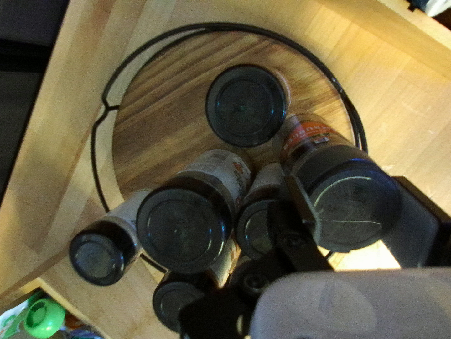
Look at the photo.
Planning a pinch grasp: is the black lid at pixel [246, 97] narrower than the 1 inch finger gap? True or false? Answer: false
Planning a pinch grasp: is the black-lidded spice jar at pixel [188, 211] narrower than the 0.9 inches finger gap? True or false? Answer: false
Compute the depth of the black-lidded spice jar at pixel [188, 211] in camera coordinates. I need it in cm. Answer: 18.4 centimetres
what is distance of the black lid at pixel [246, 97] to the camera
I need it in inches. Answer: 6.9 inches
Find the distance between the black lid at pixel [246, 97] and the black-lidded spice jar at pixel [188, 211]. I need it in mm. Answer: 70 millimetres
